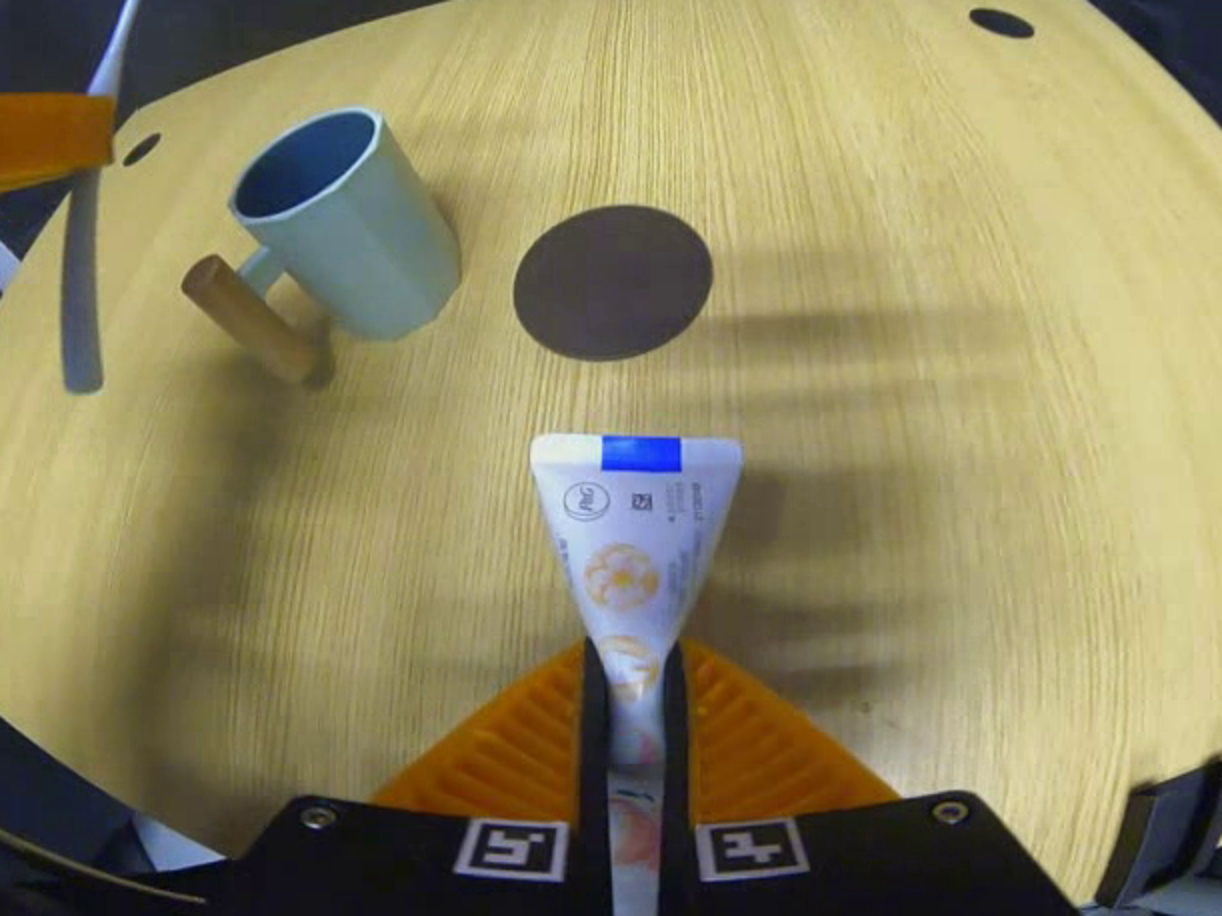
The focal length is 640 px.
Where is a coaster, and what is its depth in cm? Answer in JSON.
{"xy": [613, 283], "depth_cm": 27.4}
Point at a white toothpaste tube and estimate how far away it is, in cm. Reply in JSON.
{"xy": [629, 535], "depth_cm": 13.3}
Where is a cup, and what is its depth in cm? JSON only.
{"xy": [345, 225], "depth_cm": 21.8}
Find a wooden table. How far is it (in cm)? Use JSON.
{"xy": [939, 405], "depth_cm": 21.8}
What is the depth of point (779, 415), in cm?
22.9
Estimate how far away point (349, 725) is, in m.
0.194
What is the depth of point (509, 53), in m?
0.408
